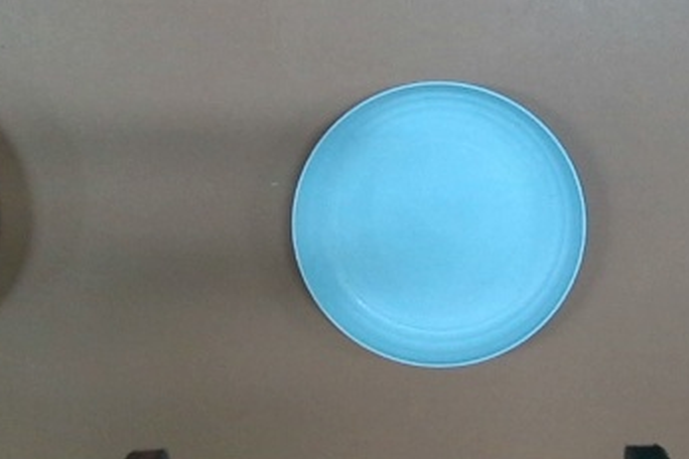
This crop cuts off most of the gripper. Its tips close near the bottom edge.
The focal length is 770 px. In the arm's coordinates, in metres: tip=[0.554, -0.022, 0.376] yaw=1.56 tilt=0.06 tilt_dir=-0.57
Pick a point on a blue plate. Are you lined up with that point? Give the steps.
Blue plate: pixel (439, 223)
Spot straight below the gripper: (446, 175)
Error right in the picture ≈ -0.006 m
Error up in the picture ≈ -0.033 m
Picture right, in the arm's axes = (cos(yaw), sin(yaw)) = (cos(1.56), sin(1.56)) = (0.011, 1.000)
Picture up, in the arm's axes = (-sin(yaw), cos(yaw)) = (-1.000, 0.011)
Move = error right · picture right + error up · picture up = -0.006 · (0.011, 1.000) + (-0.033) · (-1.000, 0.011) = (0.033, -0.006) m
Goal = tip + move = (0.554, -0.022) + (0.033, -0.006) = (0.587, -0.028) m
Distance to move = √(0.033² + (-0.006)²) = 0.034 m
Lined up (within 0.02 m)? 0.034 ≥ 0.02, so no
